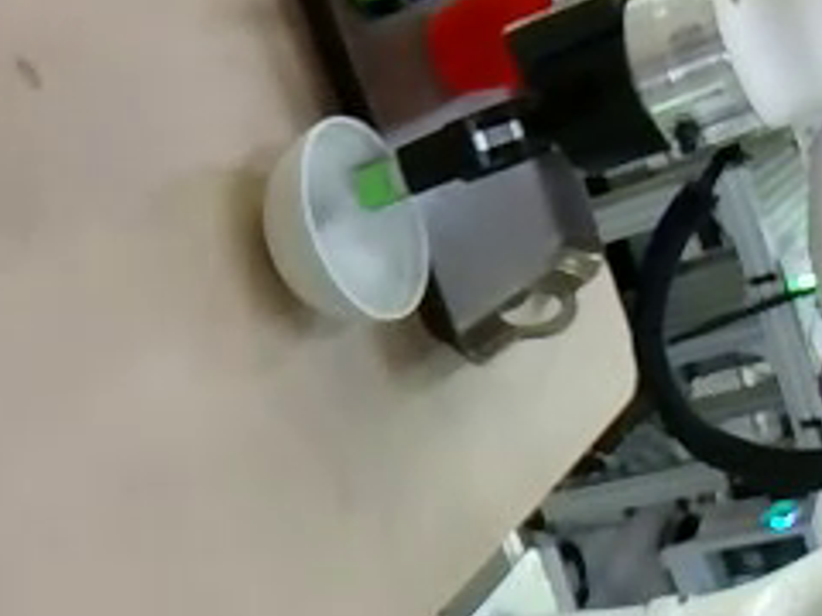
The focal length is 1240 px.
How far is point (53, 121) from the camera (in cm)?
61.7
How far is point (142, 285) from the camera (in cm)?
65.5
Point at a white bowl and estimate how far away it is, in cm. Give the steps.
Location: (354, 261)
Edges: (299, 141), (388, 318)
Apparent span = sqrt((388 - 299)^2 + (318 - 141)^2) = 198 px
Real span: about 11.5 cm
Distance from the camera = focal length * real span / apparent span = 1240 * 11.5 / 198 = 72.0 cm
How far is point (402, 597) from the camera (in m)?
0.789
